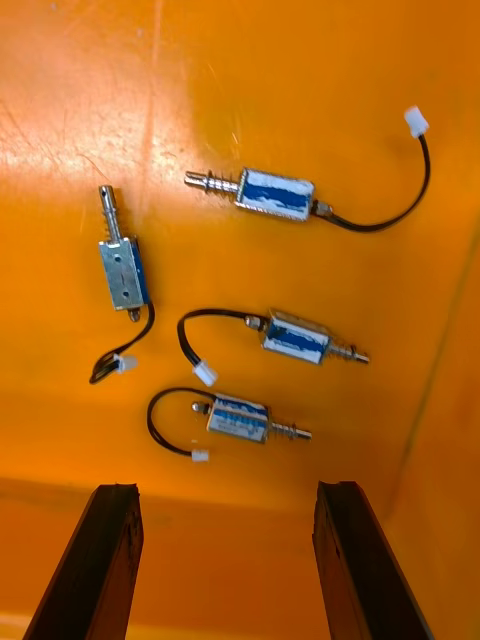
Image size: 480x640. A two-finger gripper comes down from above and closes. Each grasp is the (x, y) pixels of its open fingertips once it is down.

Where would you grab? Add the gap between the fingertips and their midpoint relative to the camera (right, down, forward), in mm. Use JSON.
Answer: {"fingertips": [[221, 442], [240, 379]], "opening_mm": 36, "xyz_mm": [0, 51, 197]}

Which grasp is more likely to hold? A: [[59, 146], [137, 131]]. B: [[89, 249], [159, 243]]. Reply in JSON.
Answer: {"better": "B", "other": "misses"}

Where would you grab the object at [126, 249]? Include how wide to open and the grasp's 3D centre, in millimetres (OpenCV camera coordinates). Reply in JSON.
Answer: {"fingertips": [[82, 254], [165, 239]], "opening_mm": 38, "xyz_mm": [-47, -28, 175]}

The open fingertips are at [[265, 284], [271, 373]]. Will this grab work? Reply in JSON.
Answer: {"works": true}

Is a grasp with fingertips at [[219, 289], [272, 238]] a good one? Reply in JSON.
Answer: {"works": false, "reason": "misses"}

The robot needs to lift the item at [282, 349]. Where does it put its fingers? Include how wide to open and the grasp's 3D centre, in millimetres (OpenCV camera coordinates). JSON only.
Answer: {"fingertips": [[272, 366], [299, 292]], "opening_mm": 38, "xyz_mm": [26, 9, 185]}

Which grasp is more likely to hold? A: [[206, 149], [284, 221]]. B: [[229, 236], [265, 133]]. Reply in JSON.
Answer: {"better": "B", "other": "finger_hits_object"}

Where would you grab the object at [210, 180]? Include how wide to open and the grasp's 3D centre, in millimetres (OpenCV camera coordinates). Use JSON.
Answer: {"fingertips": [[236, 232], [256, 142]], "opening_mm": 38, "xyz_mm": [7, -52, 167]}

